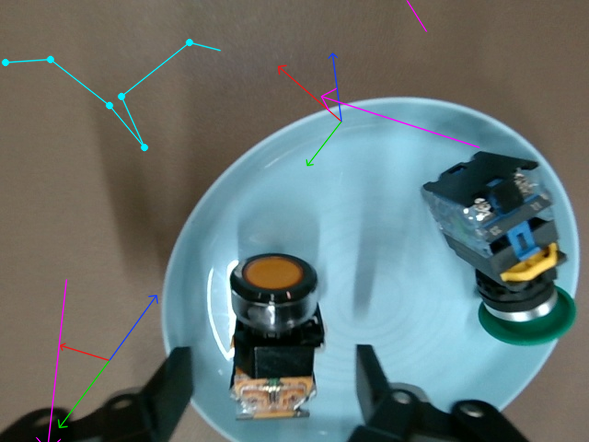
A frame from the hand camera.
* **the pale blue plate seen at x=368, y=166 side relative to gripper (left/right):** Right.
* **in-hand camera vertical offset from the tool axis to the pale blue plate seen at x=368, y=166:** Up: 8.8 centimetres.
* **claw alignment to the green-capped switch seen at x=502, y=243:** Right: 8.8 centimetres, up: 5.8 centimetres.
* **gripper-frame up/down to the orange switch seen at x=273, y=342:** Up: 2.0 centimetres.
